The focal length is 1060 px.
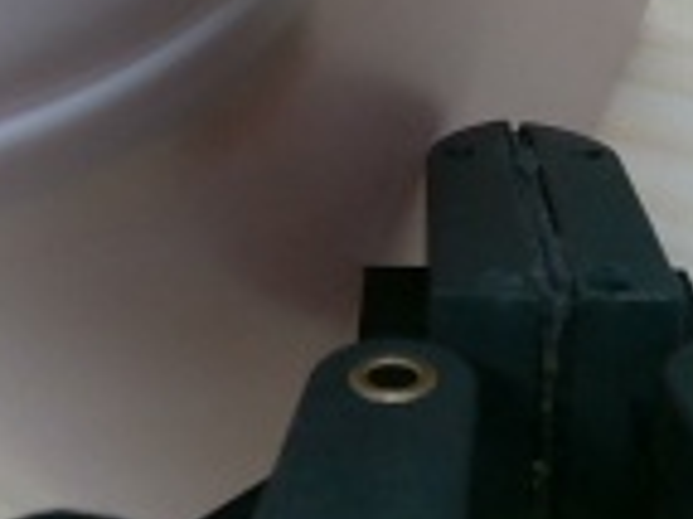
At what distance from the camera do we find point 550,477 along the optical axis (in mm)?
85

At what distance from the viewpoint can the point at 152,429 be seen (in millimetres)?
123

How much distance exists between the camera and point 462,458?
0.07m

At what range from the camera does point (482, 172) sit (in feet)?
0.34

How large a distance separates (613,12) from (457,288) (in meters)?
0.11

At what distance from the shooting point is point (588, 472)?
8.3 centimetres

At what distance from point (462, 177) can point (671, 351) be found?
30 millimetres

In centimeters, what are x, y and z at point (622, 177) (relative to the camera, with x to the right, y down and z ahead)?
(2.7, -0.8, 10.0)

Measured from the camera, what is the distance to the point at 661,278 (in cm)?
8.1

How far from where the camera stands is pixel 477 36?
112 mm

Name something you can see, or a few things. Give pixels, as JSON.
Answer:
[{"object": "pink wall", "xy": [196, 50]}]

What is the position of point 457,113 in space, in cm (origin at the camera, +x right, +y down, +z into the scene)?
(1.3, -1.7, 12.0)

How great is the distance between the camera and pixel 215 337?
105 mm
